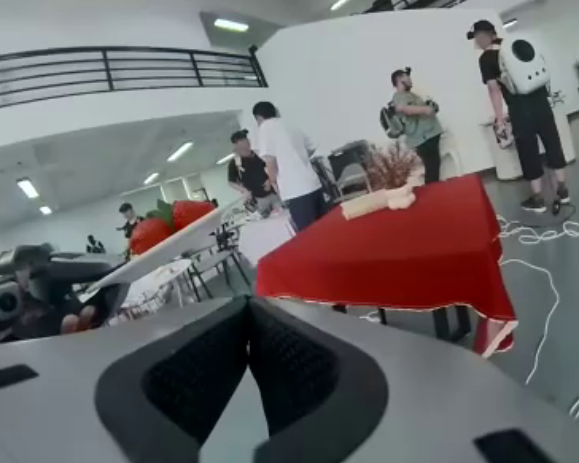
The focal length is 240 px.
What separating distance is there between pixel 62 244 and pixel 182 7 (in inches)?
207.98

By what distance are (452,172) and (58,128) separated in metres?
5.002

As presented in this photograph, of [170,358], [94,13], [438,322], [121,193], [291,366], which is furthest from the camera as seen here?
[121,193]

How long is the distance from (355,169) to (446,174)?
1287 millimetres

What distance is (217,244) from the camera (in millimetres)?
2663

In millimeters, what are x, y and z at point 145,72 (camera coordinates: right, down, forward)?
(-2104, -2307, 2644)

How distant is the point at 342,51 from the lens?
10.379 feet

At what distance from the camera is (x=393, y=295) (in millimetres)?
571

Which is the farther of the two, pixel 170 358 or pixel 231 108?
pixel 231 108

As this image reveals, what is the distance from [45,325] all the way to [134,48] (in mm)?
4138

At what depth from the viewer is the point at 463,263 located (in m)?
0.457

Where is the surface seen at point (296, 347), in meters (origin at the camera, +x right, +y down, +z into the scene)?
(0.003, 0.042, 0.086)

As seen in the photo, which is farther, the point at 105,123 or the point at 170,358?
the point at 105,123

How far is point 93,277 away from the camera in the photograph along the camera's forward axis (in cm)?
17.7

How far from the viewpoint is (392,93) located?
301.1 cm

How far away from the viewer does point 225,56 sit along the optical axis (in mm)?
3689

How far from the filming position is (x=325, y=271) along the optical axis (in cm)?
69.7

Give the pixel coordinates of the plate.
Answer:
(161, 253)
